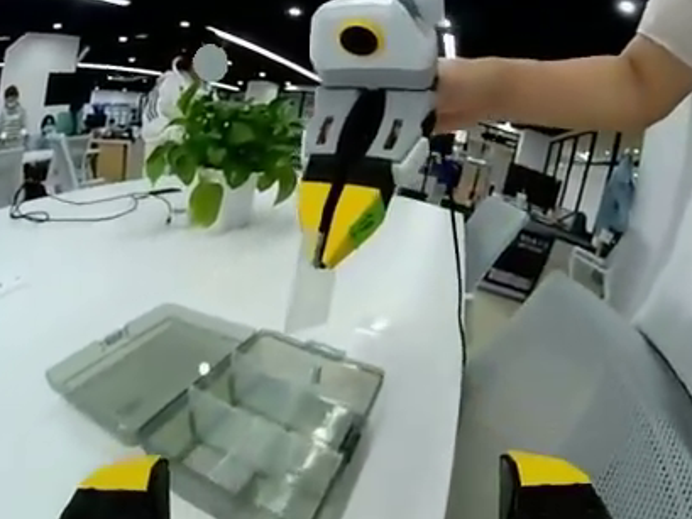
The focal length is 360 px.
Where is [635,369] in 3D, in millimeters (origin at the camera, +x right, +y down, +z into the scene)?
(211, 70, 186)

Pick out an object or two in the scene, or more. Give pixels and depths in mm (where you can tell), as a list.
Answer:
- small clear flat plastic divider (312, 295)
- green leafy potted plant (225, 147): 650 mm
- open clear rectangular plastic box (274, 437)

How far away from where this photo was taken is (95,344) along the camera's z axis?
251 mm

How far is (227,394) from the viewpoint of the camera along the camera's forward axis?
263 mm

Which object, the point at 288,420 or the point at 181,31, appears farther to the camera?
the point at 181,31

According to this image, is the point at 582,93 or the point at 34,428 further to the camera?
the point at 582,93

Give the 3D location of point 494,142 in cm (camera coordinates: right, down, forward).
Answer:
(233.9, -189.5, 510.5)

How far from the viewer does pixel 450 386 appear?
358 mm

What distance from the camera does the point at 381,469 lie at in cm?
23.6

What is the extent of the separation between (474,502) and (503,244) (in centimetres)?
102.0

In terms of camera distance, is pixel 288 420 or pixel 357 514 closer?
pixel 357 514

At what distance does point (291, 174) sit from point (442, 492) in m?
0.650

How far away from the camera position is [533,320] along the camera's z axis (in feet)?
1.109

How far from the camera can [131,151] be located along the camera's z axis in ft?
12.829

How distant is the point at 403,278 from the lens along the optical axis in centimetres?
65.6

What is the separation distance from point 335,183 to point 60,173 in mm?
1870

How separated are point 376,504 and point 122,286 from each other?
16.25 inches

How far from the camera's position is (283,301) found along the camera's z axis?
1.538 feet
